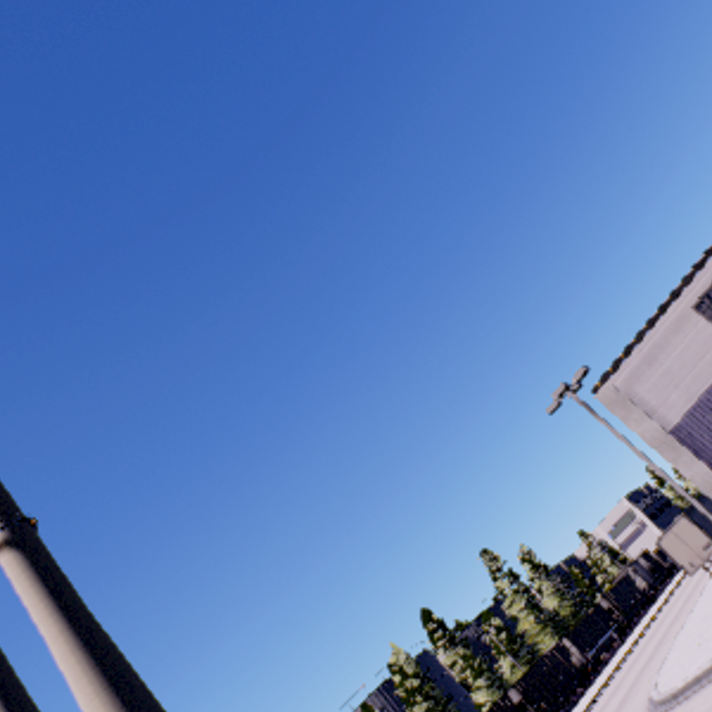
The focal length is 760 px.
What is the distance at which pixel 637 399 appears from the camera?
2391 cm

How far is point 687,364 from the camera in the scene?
909 inches

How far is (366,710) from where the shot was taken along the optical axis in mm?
65423

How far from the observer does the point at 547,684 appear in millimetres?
60044

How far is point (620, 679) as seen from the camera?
45.2 m

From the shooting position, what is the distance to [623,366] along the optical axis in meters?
24.2

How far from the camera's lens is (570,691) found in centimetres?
6143

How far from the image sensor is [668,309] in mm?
23452
